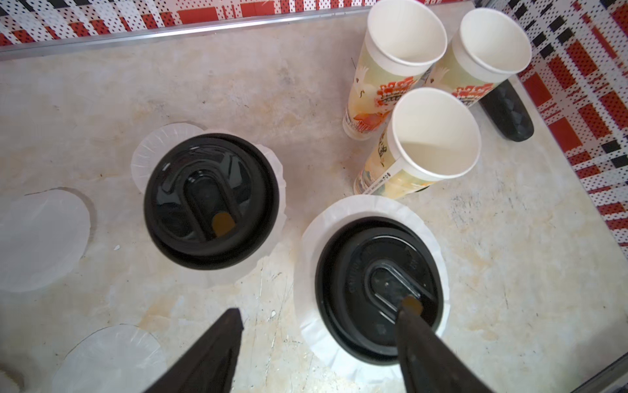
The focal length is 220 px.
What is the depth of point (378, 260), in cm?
14.5
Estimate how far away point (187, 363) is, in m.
0.065
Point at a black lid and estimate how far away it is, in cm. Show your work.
Pixel: (212, 189)
Edges: (211, 134), (211, 269)
Apparent size = 269 - 134 = 135 px
Real size ~ 8.6 cm
Distance = focal length * real size / apparent size = 220 * 8.6 / 135 = 14.0 cm
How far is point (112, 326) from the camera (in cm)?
26.9
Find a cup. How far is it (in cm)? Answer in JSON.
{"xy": [404, 44], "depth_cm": 26.9}
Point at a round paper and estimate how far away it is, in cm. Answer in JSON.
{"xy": [116, 361], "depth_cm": 26.0}
